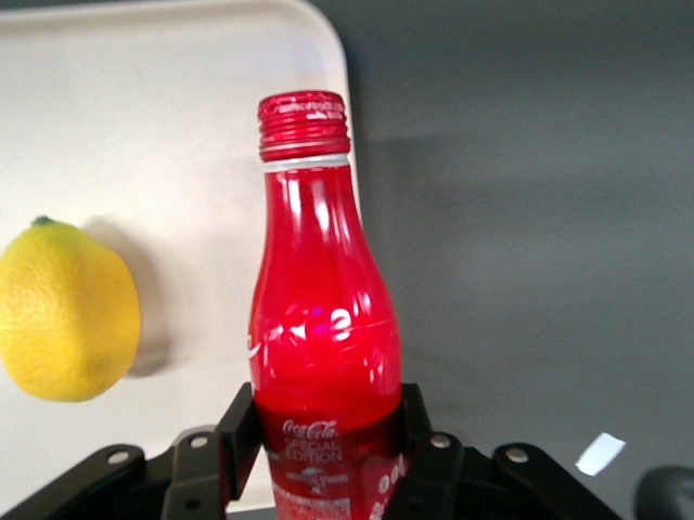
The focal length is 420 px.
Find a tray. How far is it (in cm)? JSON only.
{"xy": [164, 108], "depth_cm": 20.3}
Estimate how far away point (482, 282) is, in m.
0.232
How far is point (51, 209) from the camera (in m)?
0.210
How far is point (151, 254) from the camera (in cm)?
21.7
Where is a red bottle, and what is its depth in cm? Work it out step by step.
Position in the image: (319, 314)
Endpoints: (252, 308), (391, 302)
Apparent size = sqrt((391 - 252)^2 + (308 - 302)^2) = 139 px
Physical size: about 4.4 cm
Depth = focal length * physical size / apparent size = 420 * 4.4 / 139 = 13.3 cm
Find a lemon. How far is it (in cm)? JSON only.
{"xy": [65, 310], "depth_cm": 17.2}
